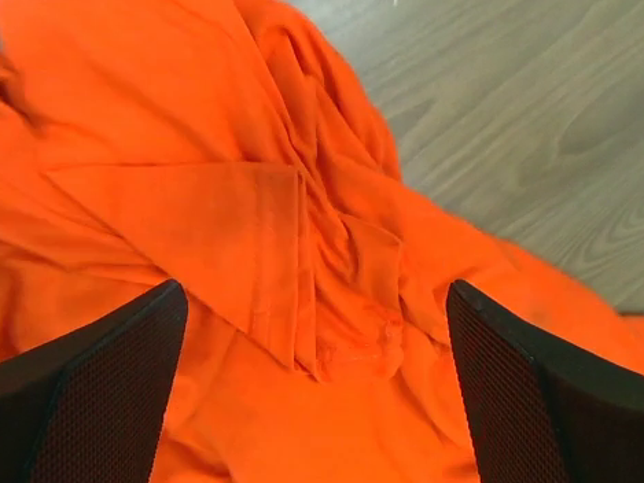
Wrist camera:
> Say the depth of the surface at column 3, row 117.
203 mm
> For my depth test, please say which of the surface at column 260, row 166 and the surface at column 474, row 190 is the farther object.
the surface at column 474, row 190
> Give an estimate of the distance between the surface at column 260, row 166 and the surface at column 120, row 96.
62 mm
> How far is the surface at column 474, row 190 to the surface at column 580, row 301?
100 mm
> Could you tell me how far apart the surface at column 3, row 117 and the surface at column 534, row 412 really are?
208 mm
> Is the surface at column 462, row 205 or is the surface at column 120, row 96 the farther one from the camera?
the surface at column 462, row 205
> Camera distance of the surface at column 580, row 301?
321 mm
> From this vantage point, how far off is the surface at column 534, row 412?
85 mm
